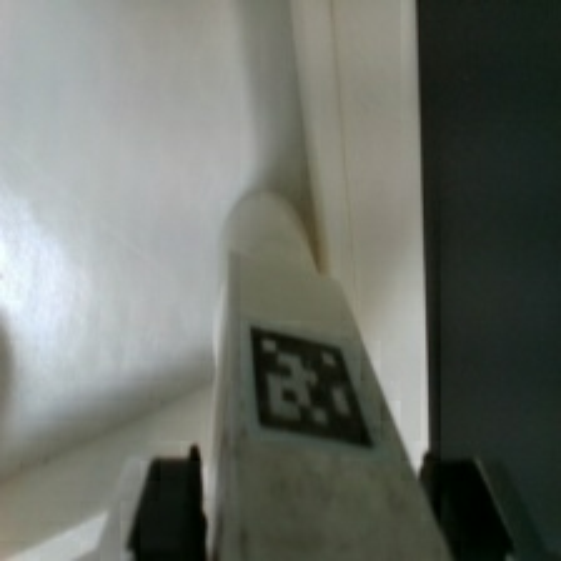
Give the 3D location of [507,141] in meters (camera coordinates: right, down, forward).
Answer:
(0.078, -0.027, 0.139)

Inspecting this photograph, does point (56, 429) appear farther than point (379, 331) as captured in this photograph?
Yes

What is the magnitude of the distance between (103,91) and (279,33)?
0.05 meters

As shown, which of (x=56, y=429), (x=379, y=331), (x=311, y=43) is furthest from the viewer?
(x=56, y=429)

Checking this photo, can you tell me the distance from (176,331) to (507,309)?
0.13m

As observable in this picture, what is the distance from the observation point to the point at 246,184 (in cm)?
12.7

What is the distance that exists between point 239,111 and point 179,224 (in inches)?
1.11

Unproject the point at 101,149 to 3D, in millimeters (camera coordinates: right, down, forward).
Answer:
(-55, -21, 118)

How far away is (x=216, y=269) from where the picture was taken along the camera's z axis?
0.434 feet

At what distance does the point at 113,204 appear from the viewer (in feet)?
0.40

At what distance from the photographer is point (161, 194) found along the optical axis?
0.12 m

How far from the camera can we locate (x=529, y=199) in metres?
0.15

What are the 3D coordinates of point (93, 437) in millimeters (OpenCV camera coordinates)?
(-68, 32, 141)

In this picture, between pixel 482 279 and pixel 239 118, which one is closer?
pixel 239 118

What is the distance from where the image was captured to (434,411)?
0.16 m

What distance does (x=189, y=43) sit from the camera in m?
0.12

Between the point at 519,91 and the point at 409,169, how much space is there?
2.35 inches

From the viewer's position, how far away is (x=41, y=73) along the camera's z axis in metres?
0.11

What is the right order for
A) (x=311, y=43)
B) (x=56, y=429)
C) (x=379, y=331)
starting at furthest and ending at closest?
(x=56, y=429)
(x=379, y=331)
(x=311, y=43)

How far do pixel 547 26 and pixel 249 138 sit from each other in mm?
102

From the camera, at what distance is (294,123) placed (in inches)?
4.88

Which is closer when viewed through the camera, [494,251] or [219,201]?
[219,201]

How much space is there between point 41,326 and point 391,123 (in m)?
0.12
